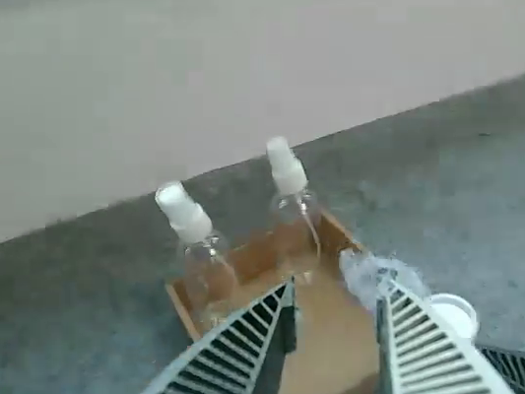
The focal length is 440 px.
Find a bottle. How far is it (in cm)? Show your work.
Location: (211, 282)
Edges: (181, 258), (227, 244)
Span in the image = √((227 − 181)² + (258 − 244)²) = 48 px
Physical span ≈ 3.5 cm
Distance = focal length × physical span / span in the image = 440 × 3.5 / 48 = 32.1 cm
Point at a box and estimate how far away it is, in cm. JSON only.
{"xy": [331, 370], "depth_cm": 34.0}
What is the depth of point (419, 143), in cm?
55.4
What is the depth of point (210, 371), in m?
0.096
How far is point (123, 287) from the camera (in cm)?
41.0
